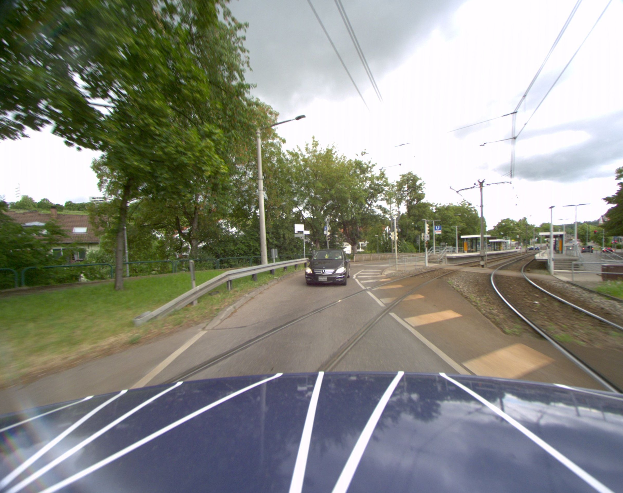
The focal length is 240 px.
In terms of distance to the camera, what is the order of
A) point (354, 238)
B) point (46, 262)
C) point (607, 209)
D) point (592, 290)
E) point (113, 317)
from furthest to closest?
point (607, 209), point (354, 238), point (46, 262), point (592, 290), point (113, 317)

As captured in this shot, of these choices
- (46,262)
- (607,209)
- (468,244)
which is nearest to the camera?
(46,262)

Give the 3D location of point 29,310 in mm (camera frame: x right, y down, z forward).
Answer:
(-6991, 1596, 6150)

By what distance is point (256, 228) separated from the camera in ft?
72.3

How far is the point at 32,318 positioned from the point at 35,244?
31.7 ft

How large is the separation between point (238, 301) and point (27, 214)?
40124mm

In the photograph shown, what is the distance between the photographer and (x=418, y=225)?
5731cm

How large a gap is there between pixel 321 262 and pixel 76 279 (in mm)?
16194

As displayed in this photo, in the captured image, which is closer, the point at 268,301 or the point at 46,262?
the point at 268,301

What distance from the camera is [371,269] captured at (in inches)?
683

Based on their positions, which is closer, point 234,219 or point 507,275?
point 507,275

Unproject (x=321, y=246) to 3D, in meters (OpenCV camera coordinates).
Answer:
(1.30, 0.01, 29.59)

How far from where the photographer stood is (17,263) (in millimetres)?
11310

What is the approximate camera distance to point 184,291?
8.31 metres

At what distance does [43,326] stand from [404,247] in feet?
147

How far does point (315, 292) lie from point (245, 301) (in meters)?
2.74

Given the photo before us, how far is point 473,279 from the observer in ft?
41.3

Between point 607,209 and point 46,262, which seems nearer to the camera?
point 46,262

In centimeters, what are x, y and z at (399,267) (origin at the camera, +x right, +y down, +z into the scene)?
(733, 171, 1910)

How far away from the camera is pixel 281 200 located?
21.7m

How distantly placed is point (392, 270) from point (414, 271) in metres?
1.53

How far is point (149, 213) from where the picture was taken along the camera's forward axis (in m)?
19.2

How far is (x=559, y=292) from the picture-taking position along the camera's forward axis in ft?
28.2
